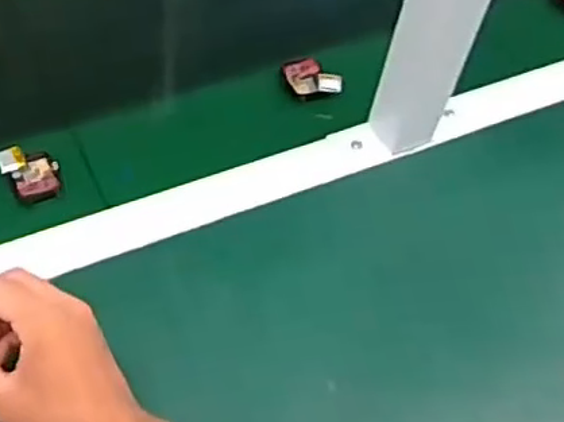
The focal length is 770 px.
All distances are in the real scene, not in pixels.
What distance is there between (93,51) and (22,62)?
0.379 feet

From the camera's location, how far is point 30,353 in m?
0.413

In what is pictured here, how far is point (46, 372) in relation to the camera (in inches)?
16.11

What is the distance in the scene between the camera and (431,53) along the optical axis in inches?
22.53

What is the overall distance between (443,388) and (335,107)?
25.3 centimetres

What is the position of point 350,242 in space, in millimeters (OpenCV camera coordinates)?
(48, 22, 587)

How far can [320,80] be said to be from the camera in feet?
2.207

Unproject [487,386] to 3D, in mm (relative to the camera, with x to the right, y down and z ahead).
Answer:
(132, 114, 545)

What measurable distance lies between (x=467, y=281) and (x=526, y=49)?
0.287 meters

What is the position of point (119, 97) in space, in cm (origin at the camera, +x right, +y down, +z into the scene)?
(-26.5, -18.5, 122.3)

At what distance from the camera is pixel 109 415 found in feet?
1.359

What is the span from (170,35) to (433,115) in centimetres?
48.7

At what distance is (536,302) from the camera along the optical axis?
22.61 inches

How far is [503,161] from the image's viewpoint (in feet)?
2.020

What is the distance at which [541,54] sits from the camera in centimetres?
73.9

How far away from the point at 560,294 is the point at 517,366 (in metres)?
0.067

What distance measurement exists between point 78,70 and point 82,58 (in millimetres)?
21

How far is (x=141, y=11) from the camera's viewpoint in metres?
1.179

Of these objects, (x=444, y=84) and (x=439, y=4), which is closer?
(x=439, y=4)
